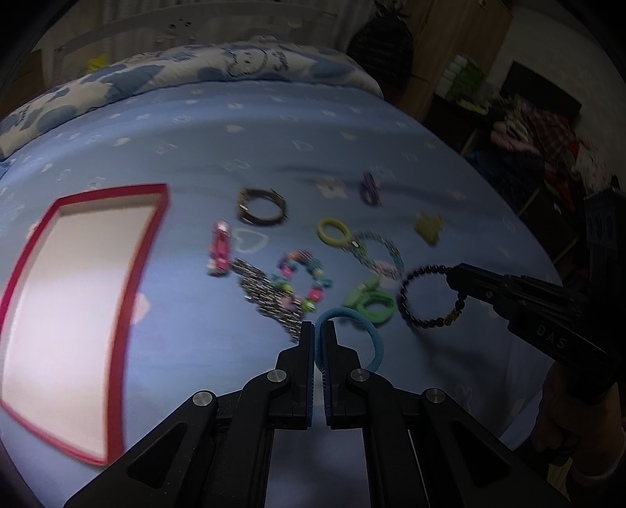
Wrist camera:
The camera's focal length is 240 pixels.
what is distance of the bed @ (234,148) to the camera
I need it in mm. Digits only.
347
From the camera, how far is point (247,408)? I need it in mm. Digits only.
60
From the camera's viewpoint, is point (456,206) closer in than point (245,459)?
Nope.
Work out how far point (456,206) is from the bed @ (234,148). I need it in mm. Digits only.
399
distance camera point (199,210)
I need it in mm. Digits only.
251
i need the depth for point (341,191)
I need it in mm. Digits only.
326
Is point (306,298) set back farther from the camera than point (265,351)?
Yep.
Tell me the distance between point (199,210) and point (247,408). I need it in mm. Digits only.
248
